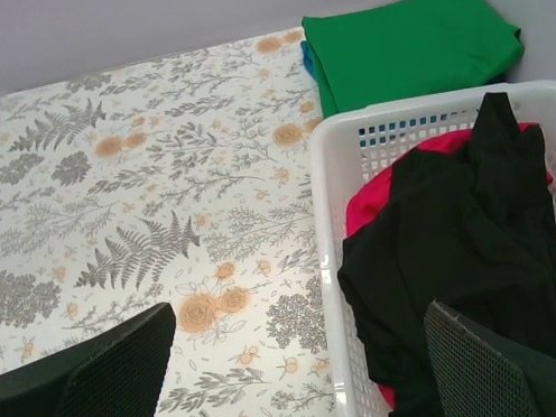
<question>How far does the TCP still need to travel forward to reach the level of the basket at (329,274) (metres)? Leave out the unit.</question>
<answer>0.14</answer>
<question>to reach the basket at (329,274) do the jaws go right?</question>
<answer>yes</answer>
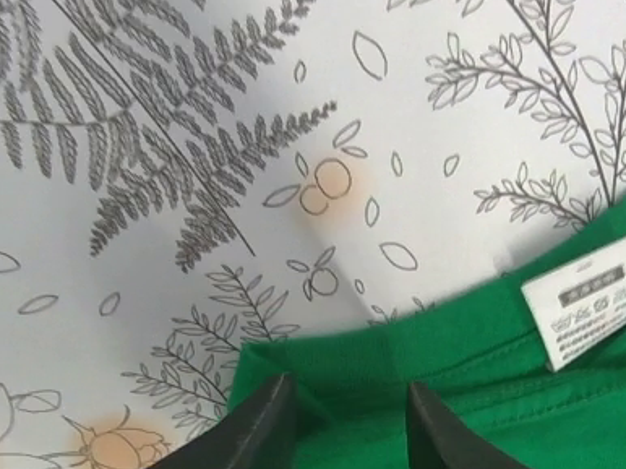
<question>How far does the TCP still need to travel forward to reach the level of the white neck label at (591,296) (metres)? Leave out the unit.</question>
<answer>0.02</answer>
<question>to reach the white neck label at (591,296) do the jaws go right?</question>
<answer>yes</answer>
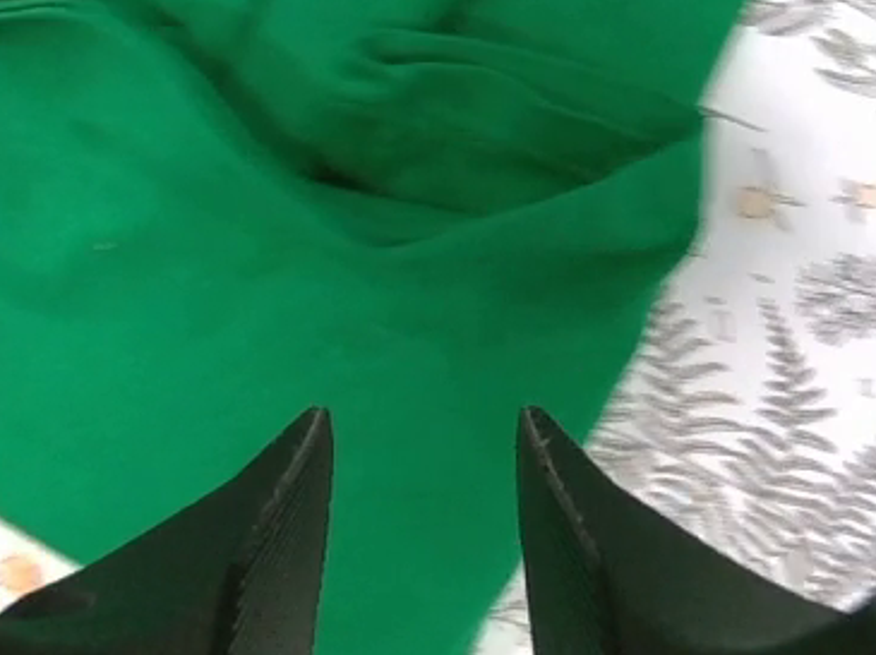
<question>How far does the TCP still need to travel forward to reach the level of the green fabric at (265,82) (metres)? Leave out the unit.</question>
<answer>0.13</answer>
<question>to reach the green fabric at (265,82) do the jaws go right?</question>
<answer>no</answer>
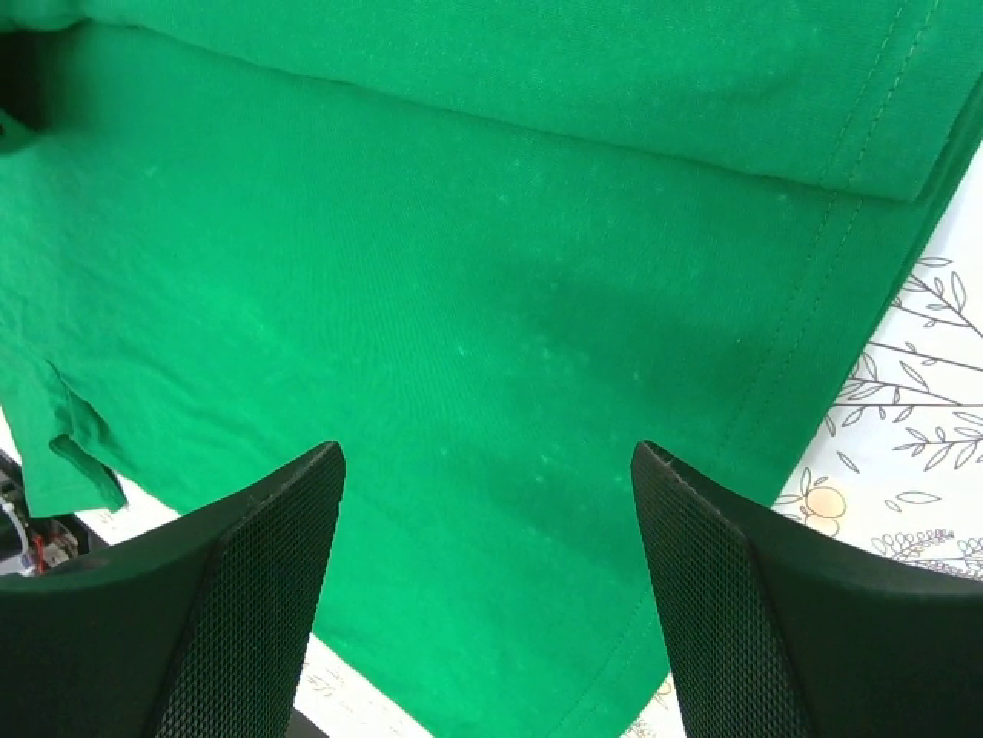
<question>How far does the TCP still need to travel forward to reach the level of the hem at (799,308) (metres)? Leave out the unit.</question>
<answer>0.03</answer>
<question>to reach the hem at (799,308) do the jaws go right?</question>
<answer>yes</answer>
